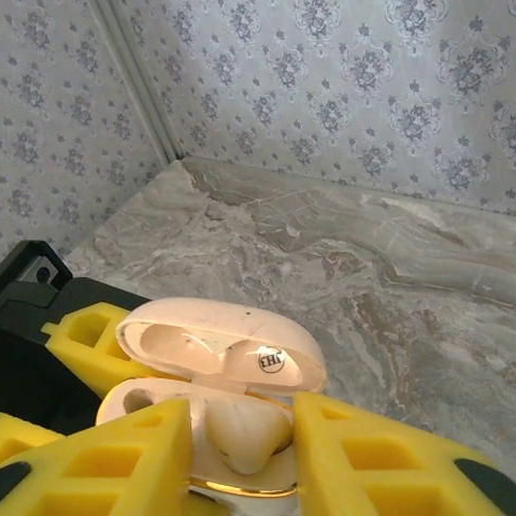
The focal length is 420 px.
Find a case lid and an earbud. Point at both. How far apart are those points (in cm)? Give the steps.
Case lid: at (205, 341), depth: about 10.2 cm
Earbud: at (248, 430), depth: about 9.0 cm
Offset in the image plane: about 2.0 cm
Depth offset = 10.2 - 9.0 = 1.2 cm
Straight-line distance = sqrt(offset in the image plane^2 + depth offset^2) = sqrt(2.0^2 + 1.2^2) = 2.3 cm
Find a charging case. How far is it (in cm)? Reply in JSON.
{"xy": [237, 352], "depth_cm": 10.5}
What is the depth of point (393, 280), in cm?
48.0
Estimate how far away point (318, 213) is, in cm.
59.9
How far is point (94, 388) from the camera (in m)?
0.131
